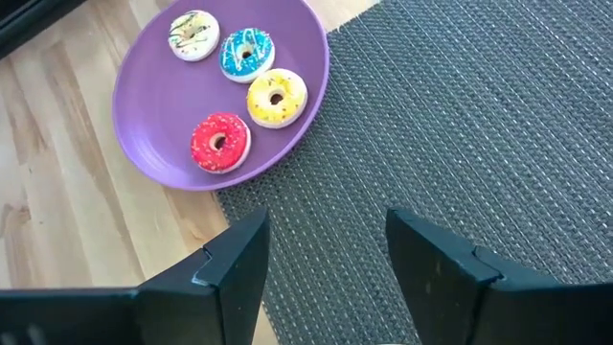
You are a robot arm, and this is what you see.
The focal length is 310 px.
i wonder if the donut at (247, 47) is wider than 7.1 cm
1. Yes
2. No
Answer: 2
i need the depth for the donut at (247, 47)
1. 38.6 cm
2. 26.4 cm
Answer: 2
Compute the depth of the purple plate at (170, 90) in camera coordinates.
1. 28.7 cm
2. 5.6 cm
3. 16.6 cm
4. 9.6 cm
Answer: 1
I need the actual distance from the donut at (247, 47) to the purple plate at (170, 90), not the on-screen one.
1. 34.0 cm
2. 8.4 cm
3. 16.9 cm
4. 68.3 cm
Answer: 2
